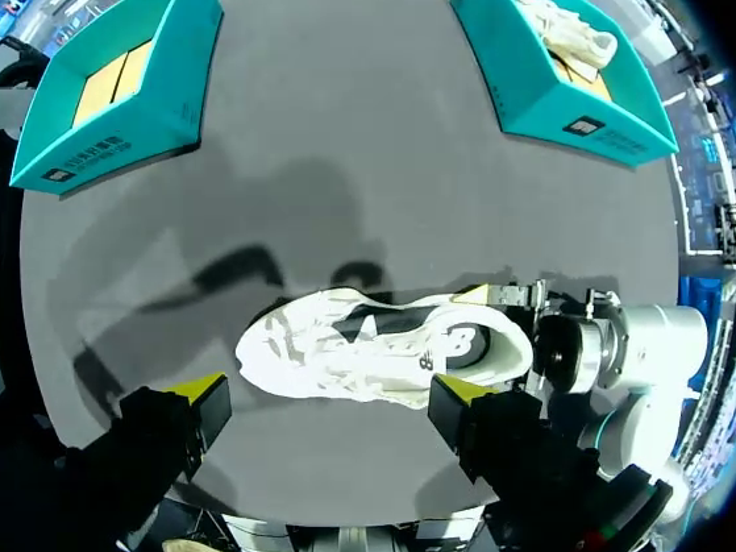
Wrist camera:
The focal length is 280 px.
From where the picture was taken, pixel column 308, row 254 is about 12.1 inches away.
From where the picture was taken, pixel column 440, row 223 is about 12.4 inches away.
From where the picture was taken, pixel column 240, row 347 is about 10.2 inches away.
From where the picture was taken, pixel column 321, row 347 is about 9.3 inches away.
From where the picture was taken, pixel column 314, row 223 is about 12.0 inches away.
